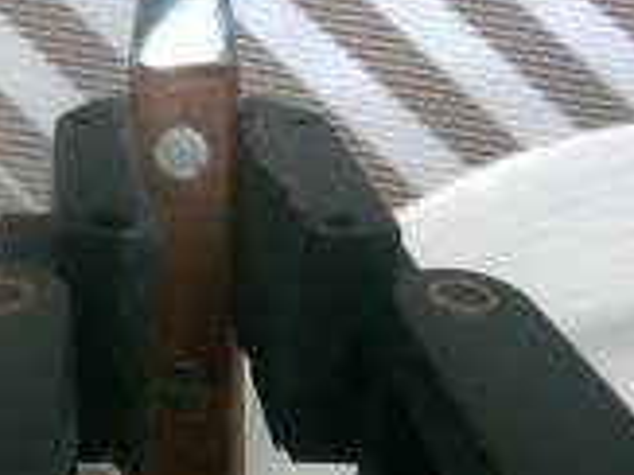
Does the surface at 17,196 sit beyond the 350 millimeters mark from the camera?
no
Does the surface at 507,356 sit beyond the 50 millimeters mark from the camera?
yes
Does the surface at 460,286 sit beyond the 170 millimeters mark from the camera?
no
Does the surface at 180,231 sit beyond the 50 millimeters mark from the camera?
yes
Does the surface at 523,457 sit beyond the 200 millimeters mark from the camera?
no
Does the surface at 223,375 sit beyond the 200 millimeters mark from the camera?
no
